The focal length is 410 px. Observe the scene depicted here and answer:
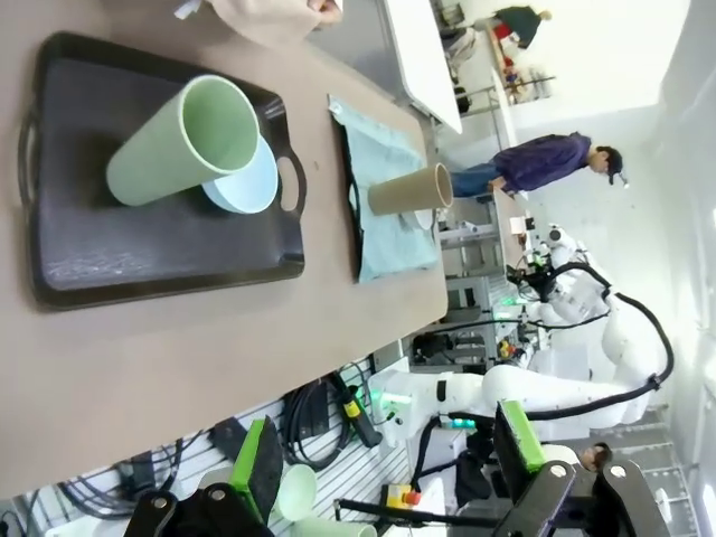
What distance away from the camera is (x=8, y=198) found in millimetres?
264

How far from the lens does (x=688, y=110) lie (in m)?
2.469

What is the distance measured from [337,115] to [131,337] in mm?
563

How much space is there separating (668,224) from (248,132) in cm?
497.2

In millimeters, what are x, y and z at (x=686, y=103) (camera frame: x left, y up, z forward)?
(-2838, 1477, 2445)

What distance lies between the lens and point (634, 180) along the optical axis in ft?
12.819

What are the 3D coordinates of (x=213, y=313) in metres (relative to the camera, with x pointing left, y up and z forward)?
(0.175, -0.047, 0.475)

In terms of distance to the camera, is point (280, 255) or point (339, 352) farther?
point (339, 352)

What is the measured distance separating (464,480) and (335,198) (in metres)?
2.215

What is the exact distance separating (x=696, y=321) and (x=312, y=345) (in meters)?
4.427

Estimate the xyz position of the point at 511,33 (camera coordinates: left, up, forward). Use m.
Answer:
(-2.102, 3.282, 4.574)

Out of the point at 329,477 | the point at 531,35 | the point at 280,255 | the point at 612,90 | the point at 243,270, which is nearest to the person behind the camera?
the point at 243,270

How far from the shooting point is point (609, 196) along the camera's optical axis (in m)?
4.149

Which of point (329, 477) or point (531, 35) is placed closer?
point (329, 477)

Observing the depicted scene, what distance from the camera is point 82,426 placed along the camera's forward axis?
309 mm

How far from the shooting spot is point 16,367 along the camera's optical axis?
262 mm

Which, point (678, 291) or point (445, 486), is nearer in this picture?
point (445, 486)

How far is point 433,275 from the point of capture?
1113mm

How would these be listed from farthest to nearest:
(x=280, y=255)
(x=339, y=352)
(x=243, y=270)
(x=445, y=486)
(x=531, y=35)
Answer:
(x=531, y=35) → (x=445, y=486) → (x=339, y=352) → (x=280, y=255) → (x=243, y=270)

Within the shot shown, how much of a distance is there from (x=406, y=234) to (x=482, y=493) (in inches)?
81.42

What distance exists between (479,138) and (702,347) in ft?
10.643

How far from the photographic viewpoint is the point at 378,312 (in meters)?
0.826

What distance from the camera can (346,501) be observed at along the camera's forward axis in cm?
73.3
